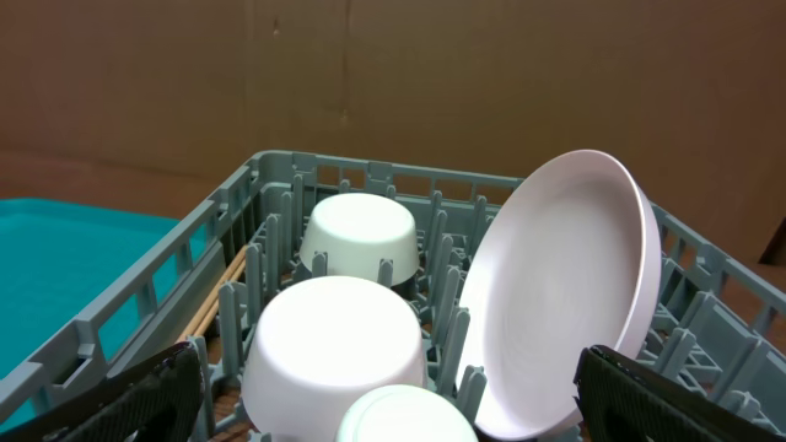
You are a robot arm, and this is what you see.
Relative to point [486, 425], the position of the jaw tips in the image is higher.
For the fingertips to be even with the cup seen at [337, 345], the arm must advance 101 mm.
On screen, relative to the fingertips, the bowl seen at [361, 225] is higher.
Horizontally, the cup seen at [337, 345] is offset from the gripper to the left.
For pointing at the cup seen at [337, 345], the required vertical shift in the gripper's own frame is down.
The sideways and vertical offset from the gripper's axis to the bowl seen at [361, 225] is 27 mm left and 82 mm down.
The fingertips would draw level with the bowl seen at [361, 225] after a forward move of 251 mm.
